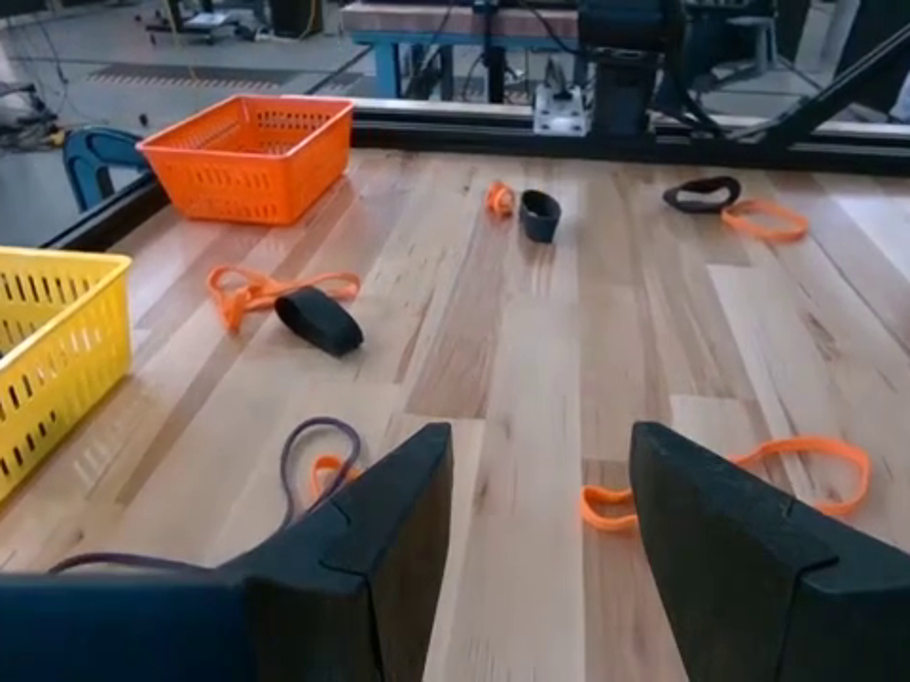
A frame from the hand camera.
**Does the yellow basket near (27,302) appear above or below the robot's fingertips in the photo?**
above

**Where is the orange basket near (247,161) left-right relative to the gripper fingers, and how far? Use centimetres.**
left: 18.0

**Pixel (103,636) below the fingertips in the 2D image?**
yes

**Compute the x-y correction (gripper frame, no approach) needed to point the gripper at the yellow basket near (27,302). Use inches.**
left: 9.5 / down: 1.0

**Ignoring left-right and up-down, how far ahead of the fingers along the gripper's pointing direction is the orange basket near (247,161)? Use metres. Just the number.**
0.341

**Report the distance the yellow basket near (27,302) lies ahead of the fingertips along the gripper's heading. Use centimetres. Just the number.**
19.2

